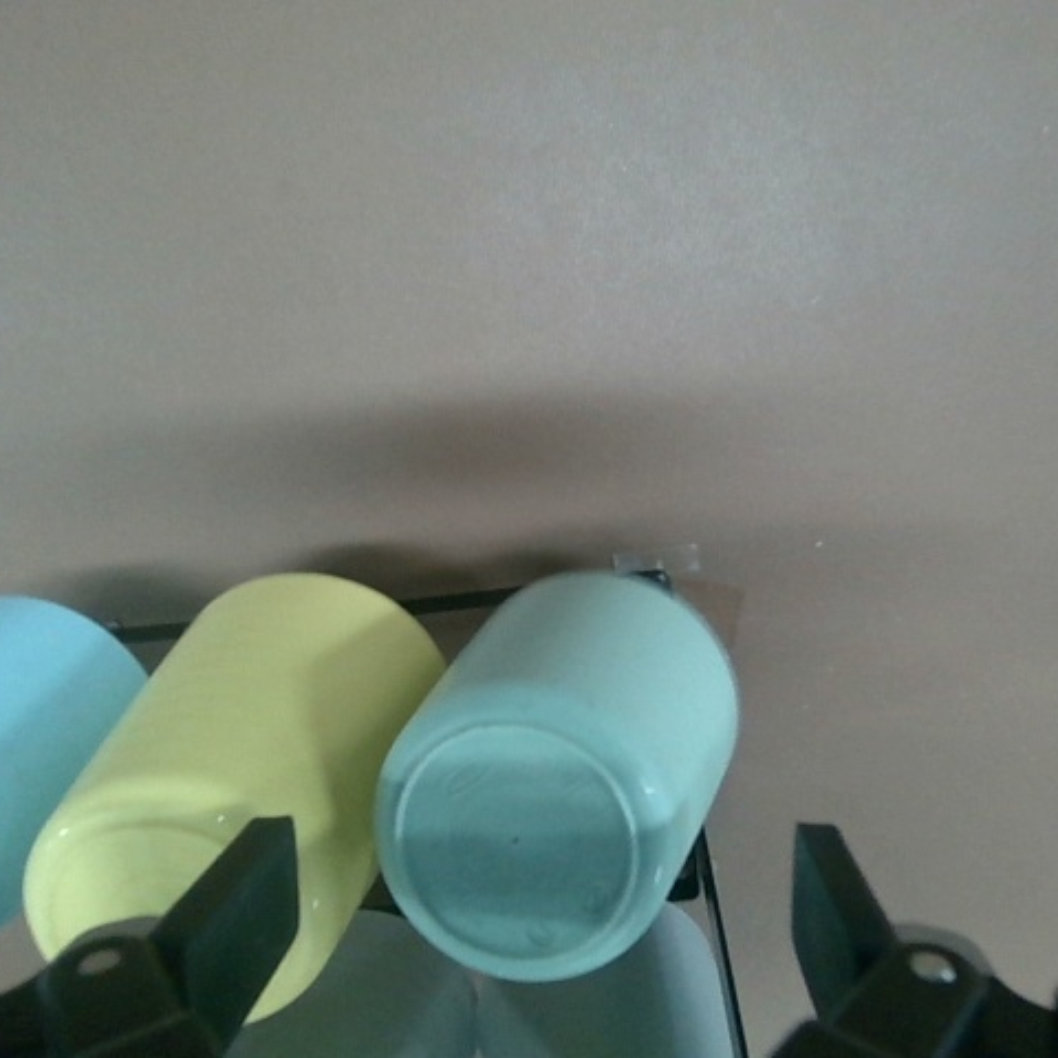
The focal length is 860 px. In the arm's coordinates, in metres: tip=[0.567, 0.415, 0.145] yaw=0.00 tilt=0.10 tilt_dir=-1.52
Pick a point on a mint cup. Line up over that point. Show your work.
Mint cup: at (556, 801)
Where the gripper would land: (553, 841)
Gap right in the picture ≈ 0.001 m
Gap up in the picture ≈ 0.008 m
Picture right, in the arm's axes = (cos(yaw), sin(yaw)) = (cos(0.00), sin(0.00)) = (1.000, 0.000)
Picture up, in the arm's axes = (-sin(yaw), cos(yaw)) = (0.000, 1.000)
Move = gap right × picture right + gap up × picture up = 0.001 × (1.000, 0.000) + 0.008 × (0.000, 1.000) = (0.001, 0.008) m
Goal = tip + move = (0.567, 0.415) + (0.001, 0.008) = (0.568, 0.423) m
Length of the move = √(0.001² + 0.008²) = 0.008 m
Lined up to begin with (within 0.02 m)? 0.008 < 0.02, so yes
